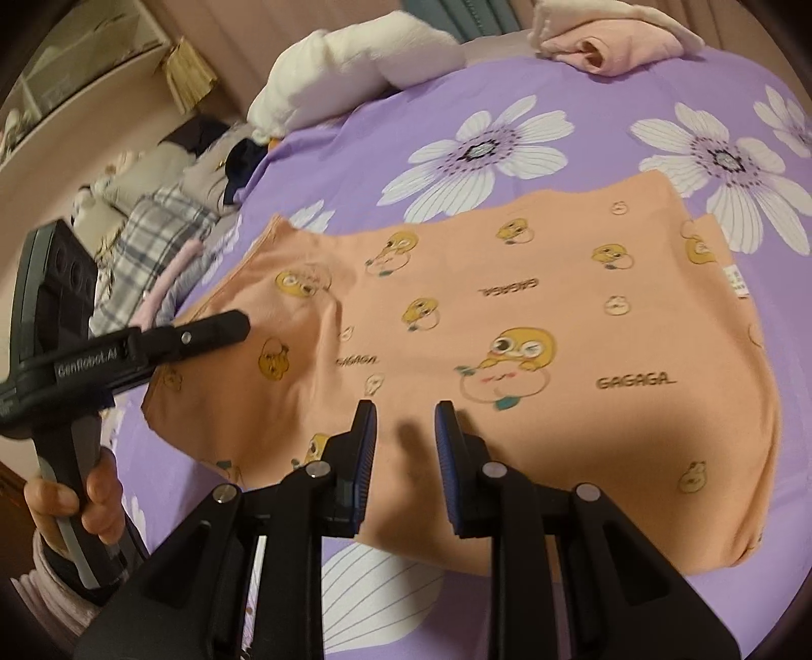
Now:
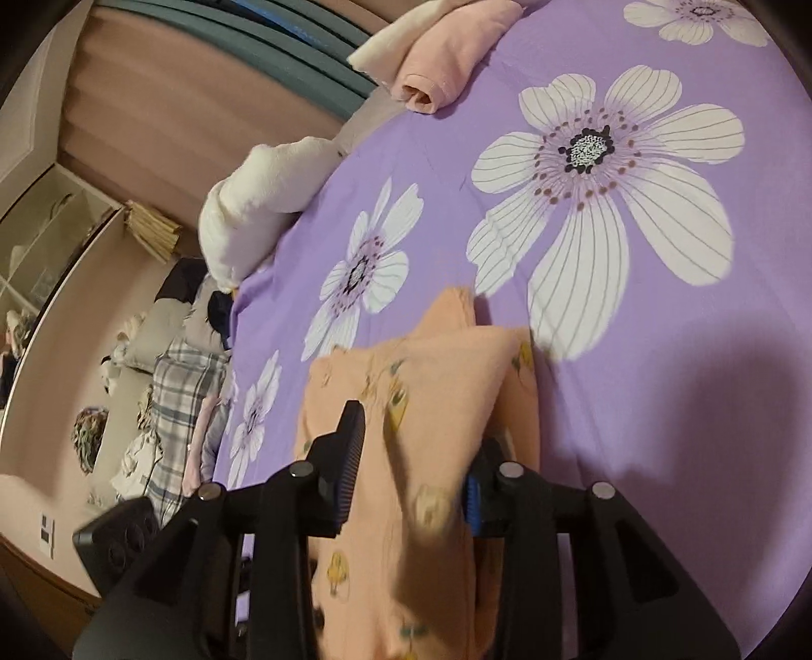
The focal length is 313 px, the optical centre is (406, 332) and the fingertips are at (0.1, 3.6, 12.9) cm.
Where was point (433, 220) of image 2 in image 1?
[589, 141]
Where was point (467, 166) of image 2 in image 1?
[626, 122]
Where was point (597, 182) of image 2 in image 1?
[737, 179]
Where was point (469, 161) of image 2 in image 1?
[627, 119]
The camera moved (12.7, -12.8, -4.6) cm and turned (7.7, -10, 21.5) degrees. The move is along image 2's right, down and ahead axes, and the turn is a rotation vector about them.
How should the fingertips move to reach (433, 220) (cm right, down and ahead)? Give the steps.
Same point in image 1: (589, 141)
Lens distortion: too large to triangulate
Depth ≈ 28.0 cm
Right of the camera ≈ 2.5 cm
Down from the camera ≈ -10.5 cm
Offset = (right, down, depth) - fingertips = (2.5, -10.5, 28.0) - (0.1, 3.6, 12.9) = (2.4, -14.1, 15.1) cm
Would the fingertips close on that exact spot? no
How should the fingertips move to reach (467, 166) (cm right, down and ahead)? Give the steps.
Same point in image 1: (626, 122)
Lens distortion: too large to triangulate
Depth ≈ 26.5 cm
Right of the camera ≈ 5.8 cm
Down from the camera ≈ -15.9 cm
Offset = (right, down, depth) - fingertips = (5.8, -15.9, 26.5) - (0.1, 3.6, 12.9) = (5.7, -19.5, 13.6) cm
Would the fingertips close on that exact spot? no
